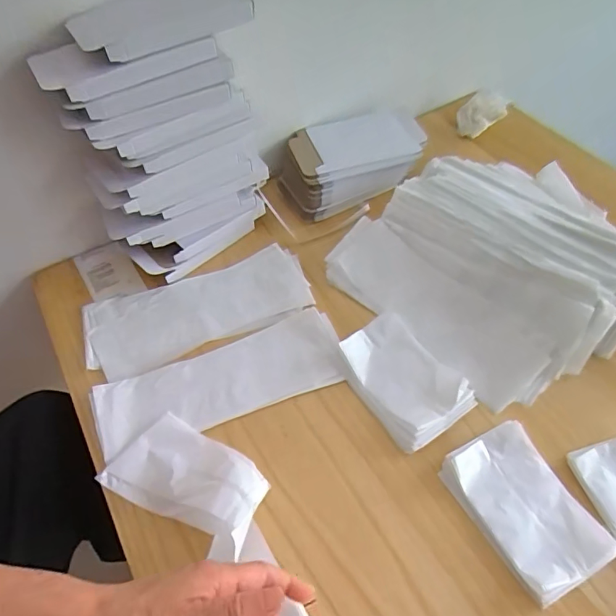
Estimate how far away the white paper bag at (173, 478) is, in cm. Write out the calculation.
Opposite edges: (104, 469), (239, 559)
Physical span ≈ 14.8 cm
Span in the image = √((239 − 104)² + (559 − 469)²) = 162 px
Focal length ≈ 480 px
Distance = focal length × physical span / span in the image = 480 × 14.8 / 162 = 43.9 cm
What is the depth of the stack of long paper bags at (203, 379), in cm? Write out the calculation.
Opposite edges: (95, 427), (338, 340)
Physical span ≈ 27.1 cm
Span in the image = √((338 − 95)² + (427 − 340)²) = 258 px
Distance = focal length × physical span / span in the image = 480 × 27.1 / 258 = 50.4 cm
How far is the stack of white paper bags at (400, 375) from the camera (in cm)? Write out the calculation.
Opposite edges: (362, 328), (445, 430)
Physical span ≈ 13.6 cm
Span in the image = √((445 − 362)² + (430 − 328)²) = 132 px
Distance = focal length × physical span / span in the image = 480 × 13.6 / 132 = 49.5 cm
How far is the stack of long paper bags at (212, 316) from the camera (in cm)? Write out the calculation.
Opposite edges: (85, 349), (305, 277)
Physical span ≈ 27.4 cm
Span in the image = √((305 − 85)² + (349 − 277)²) = 231 px
Distance = focal length × physical span / span in the image = 480 × 27.4 / 231 = 56.9 cm
